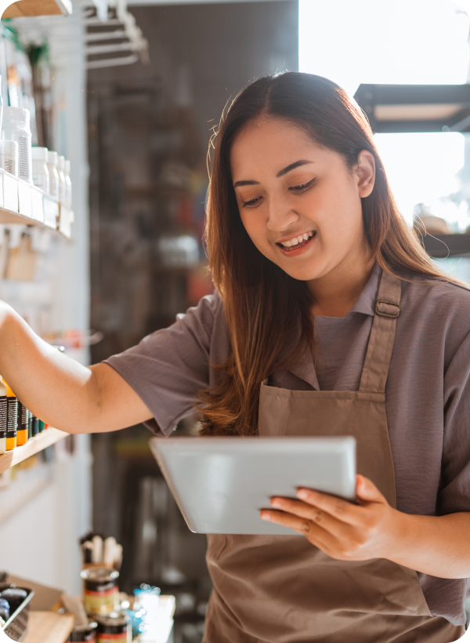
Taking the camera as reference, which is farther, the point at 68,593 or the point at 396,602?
the point at 68,593

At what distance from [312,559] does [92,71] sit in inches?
96.8

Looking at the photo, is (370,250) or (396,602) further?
(370,250)

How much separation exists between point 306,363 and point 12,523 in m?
1.51

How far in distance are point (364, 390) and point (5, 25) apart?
5.26 feet

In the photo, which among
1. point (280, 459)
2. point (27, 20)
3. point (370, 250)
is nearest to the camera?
point (280, 459)

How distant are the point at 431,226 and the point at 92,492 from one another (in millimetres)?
1991

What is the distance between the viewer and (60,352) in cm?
109

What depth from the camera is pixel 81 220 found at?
260 cm

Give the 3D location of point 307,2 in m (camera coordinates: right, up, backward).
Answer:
(0.33, 1.47, -2.48)

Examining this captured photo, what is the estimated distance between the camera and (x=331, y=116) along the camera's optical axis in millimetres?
1031

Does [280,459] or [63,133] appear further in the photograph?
[63,133]

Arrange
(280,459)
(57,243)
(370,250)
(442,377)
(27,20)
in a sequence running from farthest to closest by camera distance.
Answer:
(57,243) → (27,20) → (370,250) → (442,377) → (280,459)

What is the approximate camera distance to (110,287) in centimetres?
262

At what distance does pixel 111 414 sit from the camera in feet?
3.66

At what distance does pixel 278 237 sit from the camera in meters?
1.05

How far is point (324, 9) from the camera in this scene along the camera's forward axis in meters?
2.42

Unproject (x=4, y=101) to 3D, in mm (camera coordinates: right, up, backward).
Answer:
(-517, 493, -1207)

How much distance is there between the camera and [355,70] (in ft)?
7.23

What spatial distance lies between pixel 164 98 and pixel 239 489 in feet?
7.41

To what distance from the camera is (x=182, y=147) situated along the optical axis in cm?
257

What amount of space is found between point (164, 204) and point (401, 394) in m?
1.86

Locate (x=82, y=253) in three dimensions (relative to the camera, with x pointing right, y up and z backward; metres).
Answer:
(-0.74, 0.33, -2.60)
